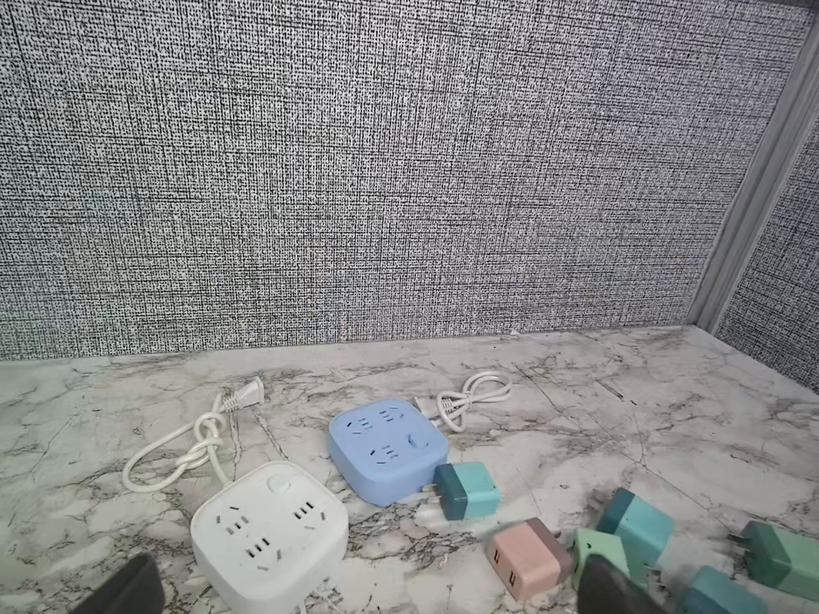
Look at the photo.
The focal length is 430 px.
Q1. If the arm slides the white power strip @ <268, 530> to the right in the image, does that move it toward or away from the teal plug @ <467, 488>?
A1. toward

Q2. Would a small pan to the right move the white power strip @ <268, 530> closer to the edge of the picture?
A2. yes

